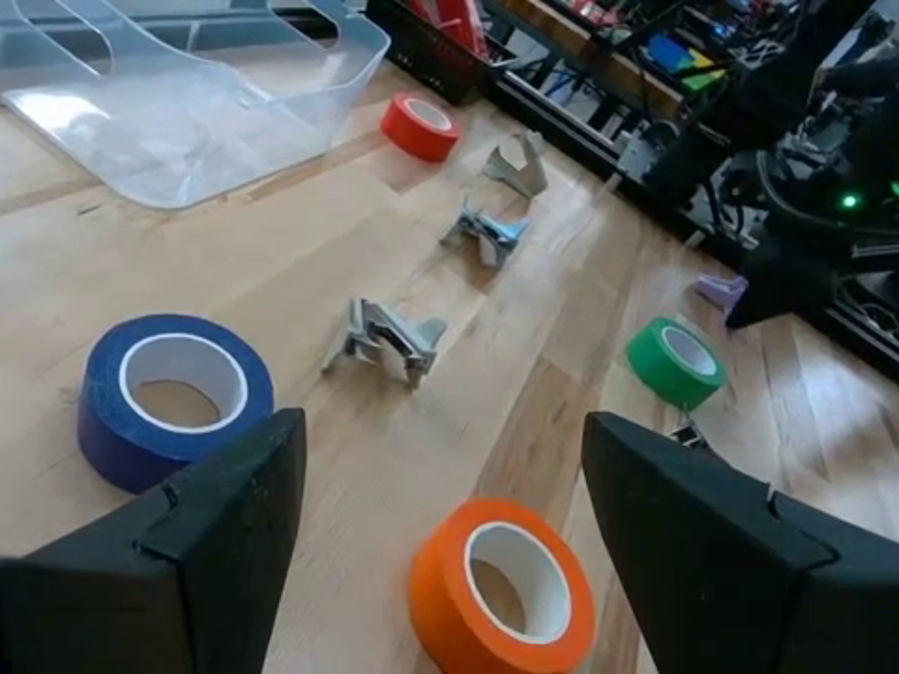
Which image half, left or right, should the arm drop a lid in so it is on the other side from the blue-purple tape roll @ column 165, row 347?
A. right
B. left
A
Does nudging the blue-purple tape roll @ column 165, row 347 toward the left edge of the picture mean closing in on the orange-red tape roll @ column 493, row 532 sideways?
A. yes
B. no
B
